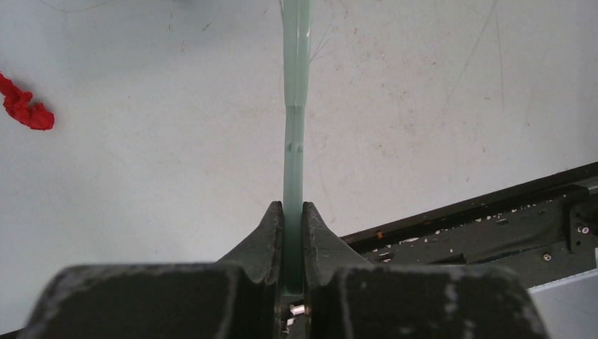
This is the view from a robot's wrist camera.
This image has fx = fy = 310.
camera-to-spot at column 207, row 223 distance: 13.8 inches
more remote of the spot at column 445, row 158 and the spot at column 83, row 91: The spot at column 445, row 158
distance from camera to the spot at column 32, row 255: 13.4 inches
the spot at column 565, row 168 range from camera: 14.8 inches
the spot at column 570, row 291 vs the spot at column 250, row 210 nearer: The spot at column 250, row 210
